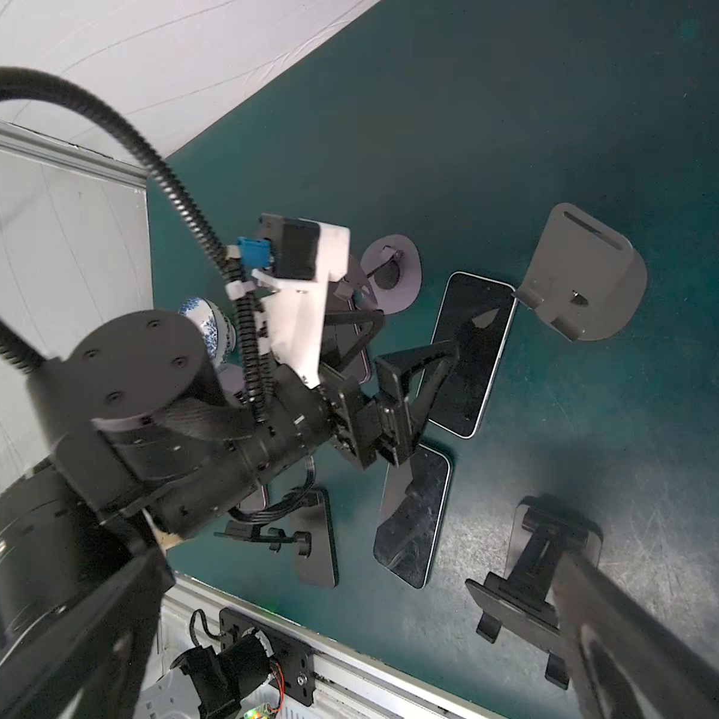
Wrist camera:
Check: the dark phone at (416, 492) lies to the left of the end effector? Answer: no
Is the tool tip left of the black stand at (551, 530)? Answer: yes
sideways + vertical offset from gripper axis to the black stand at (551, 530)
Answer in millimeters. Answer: Move 166 millimeters right and 191 millimeters down.
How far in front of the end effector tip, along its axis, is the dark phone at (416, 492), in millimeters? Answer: That'd be 269 millimeters.
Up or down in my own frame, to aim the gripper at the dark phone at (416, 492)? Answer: Move down.
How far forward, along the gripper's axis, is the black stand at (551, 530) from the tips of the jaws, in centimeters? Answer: 18.0 centimeters in the pointing direction.
